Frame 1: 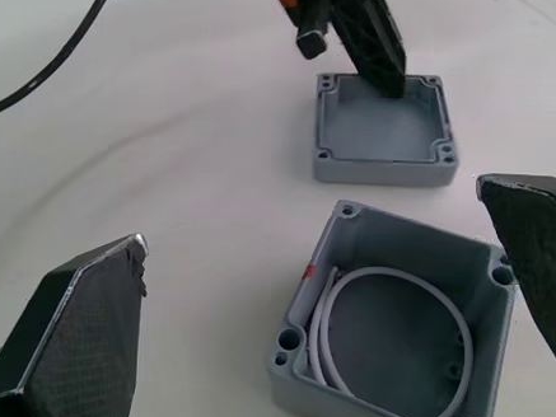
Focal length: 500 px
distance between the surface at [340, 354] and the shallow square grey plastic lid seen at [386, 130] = 127 mm
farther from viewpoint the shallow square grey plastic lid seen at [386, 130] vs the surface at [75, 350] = the shallow square grey plastic lid seen at [386, 130]
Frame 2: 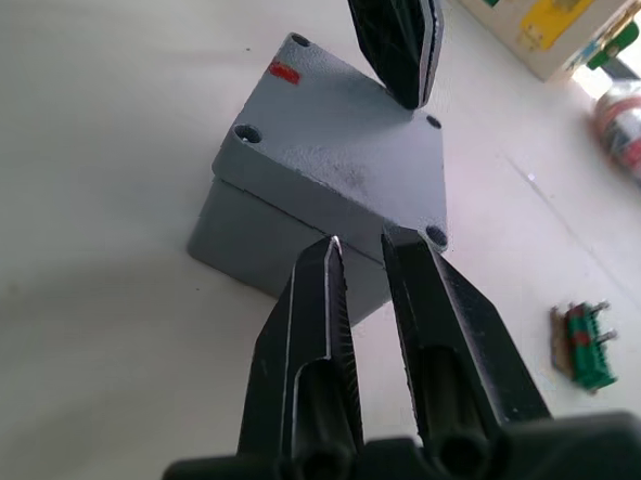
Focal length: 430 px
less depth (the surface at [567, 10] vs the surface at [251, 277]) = the surface at [251, 277]
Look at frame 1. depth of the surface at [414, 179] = 246 mm
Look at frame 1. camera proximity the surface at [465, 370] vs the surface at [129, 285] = the surface at [129, 285]
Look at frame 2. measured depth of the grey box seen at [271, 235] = 124 mm
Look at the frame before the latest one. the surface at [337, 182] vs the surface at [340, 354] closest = the surface at [340, 354]
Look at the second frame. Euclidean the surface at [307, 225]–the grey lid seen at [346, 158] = 22 mm
